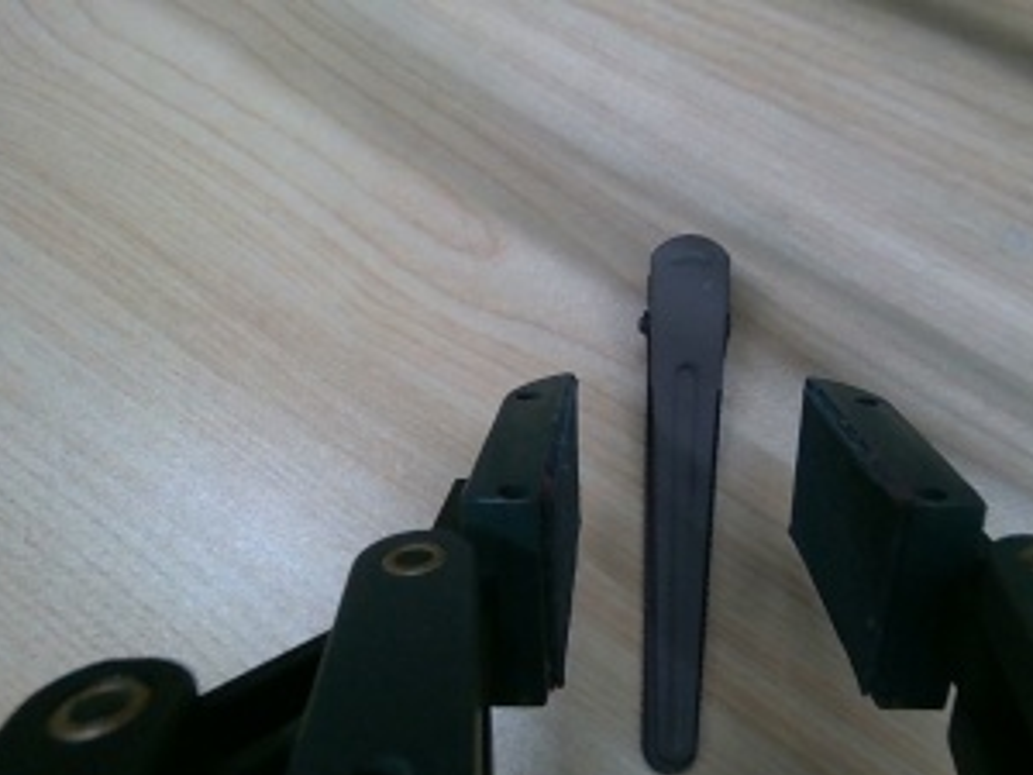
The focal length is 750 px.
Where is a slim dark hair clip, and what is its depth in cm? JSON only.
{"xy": [683, 518], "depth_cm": 11.2}
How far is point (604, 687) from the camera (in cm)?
11.2
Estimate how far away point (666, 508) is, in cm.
11.2
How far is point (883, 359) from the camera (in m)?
0.121
